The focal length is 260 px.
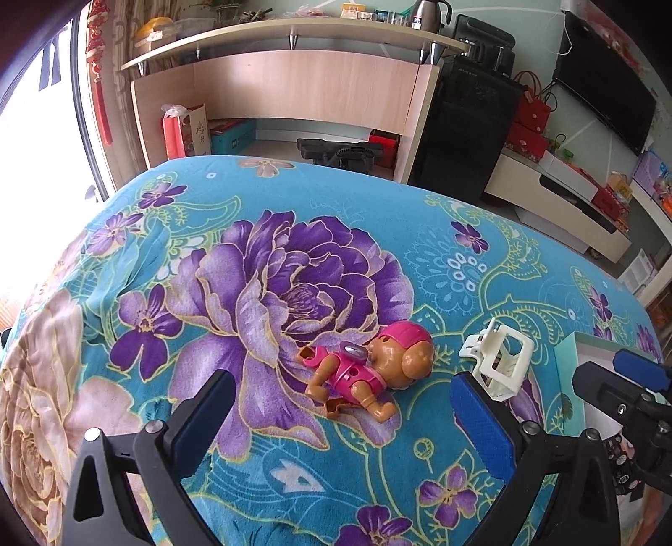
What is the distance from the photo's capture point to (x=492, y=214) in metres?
0.29

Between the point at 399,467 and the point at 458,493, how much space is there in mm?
46

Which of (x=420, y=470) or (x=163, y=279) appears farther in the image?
(x=163, y=279)

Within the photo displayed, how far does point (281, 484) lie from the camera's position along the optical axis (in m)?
0.11

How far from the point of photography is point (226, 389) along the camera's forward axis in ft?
0.32

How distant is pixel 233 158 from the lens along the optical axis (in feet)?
1.00

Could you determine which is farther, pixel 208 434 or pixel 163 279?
pixel 163 279

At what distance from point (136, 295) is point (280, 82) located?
1.32 meters

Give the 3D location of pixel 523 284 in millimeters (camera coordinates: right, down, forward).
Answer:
(191, -13, 222)

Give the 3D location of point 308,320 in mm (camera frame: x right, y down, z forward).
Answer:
(-22, 17, 176)

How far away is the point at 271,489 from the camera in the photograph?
0.11 metres

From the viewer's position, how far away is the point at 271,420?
0.13m

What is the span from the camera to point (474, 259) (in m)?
0.23

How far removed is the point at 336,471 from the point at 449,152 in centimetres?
120.1

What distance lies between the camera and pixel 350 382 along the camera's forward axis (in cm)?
13.0

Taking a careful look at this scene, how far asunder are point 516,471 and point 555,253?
0.36m

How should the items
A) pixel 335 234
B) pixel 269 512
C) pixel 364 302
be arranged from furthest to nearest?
pixel 335 234
pixel 364 302
pixel 269 512
